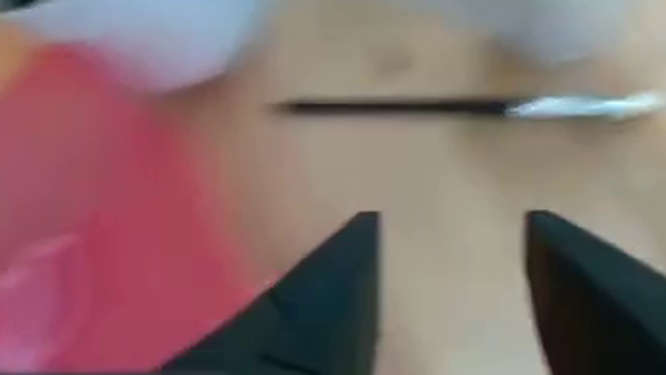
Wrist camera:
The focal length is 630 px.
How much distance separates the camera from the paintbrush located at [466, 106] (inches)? Close to 8.7 inches.
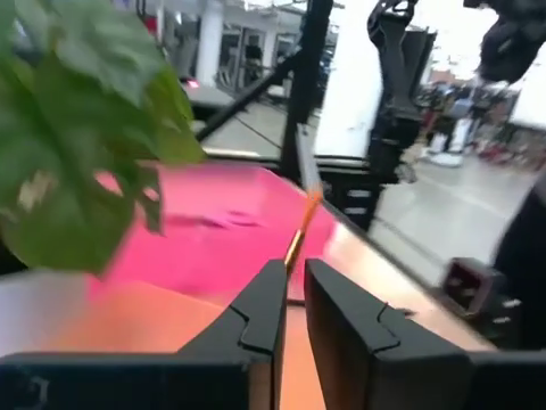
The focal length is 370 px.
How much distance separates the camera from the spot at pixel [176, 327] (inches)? Close to 11.0 inches.
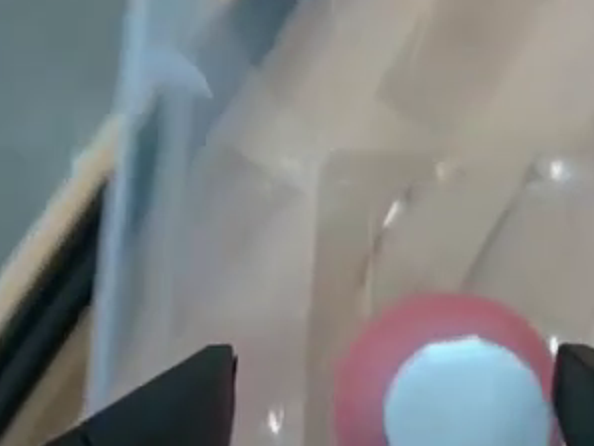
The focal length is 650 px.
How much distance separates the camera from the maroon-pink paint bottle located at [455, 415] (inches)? Close to 4.1 inches.
